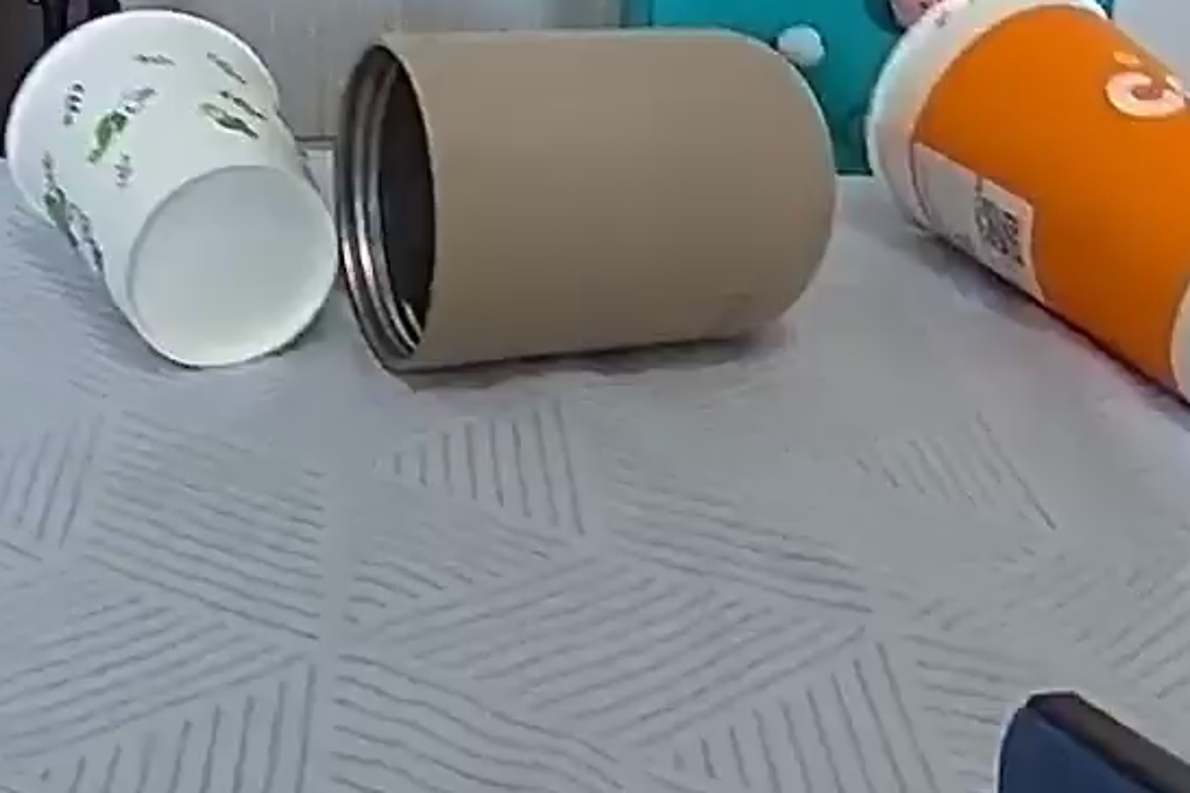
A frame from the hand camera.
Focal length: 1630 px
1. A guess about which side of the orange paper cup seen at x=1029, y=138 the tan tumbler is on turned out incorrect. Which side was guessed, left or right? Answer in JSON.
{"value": "right"}
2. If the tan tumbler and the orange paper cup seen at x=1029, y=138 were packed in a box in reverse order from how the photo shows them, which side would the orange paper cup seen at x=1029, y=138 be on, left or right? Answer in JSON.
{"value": "left"}
